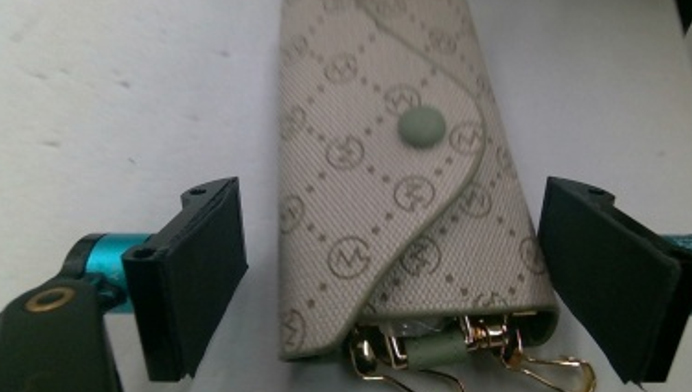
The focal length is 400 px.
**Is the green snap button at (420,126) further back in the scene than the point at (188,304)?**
Yep.

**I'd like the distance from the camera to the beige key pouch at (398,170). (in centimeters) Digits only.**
10.5

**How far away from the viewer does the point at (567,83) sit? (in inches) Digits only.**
5.7

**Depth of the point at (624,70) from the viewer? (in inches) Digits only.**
6.0

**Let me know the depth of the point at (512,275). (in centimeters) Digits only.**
9.5

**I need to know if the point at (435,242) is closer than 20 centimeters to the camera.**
Yep.

